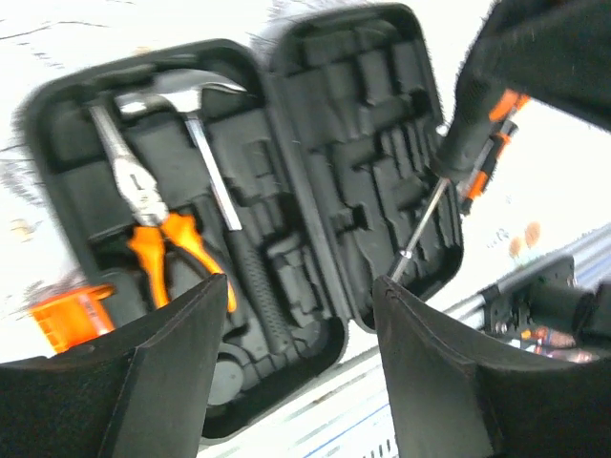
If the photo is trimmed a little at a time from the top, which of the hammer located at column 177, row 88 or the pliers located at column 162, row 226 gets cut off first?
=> The hammer.
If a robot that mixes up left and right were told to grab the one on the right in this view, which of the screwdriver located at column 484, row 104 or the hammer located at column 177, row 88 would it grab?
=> The hammer.
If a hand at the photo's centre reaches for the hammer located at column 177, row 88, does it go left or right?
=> Left.
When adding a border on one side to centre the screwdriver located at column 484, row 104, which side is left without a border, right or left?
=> Left.
